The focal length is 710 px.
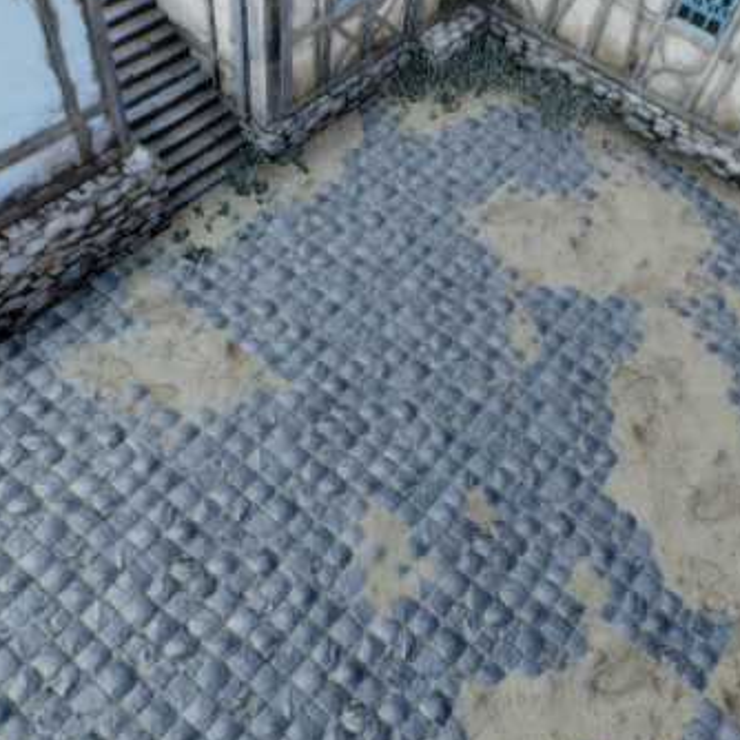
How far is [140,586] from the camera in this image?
20.6ft

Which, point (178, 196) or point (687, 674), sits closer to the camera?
point (687, 674)

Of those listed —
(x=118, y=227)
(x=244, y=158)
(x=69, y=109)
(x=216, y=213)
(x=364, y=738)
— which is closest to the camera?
(x=364, y=738)

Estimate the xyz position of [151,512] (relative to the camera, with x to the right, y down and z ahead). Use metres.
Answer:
(-2.03, 1.36, 6.66)

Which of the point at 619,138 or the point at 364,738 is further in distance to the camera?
the point at 619,138

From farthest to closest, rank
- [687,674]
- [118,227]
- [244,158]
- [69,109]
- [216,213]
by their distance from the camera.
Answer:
[244,158] → [216,213] → [118,227] → [69,109] → [687,674]

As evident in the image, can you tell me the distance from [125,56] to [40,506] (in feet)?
17.5

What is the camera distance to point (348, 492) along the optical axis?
6972mm

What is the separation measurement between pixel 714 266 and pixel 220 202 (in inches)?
253

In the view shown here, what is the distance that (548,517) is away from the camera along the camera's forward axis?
7036 mm

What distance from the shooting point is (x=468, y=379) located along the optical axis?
7893 millimetres

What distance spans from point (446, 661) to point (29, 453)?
14.4ft

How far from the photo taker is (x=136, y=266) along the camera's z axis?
8299mm

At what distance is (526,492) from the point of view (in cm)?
717

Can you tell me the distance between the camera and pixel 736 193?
1024 centimetres

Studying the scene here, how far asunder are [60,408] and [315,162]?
4609 mm

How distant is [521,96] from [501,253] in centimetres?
334

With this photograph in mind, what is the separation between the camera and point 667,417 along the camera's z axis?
25.9 ft

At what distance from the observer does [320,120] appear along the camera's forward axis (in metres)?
9.78

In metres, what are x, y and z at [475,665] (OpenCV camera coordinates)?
(0.95, 2.66, 6.14)

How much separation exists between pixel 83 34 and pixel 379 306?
12.8 ft

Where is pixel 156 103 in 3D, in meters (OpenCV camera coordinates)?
(-2.54, -3.16, 8.85)
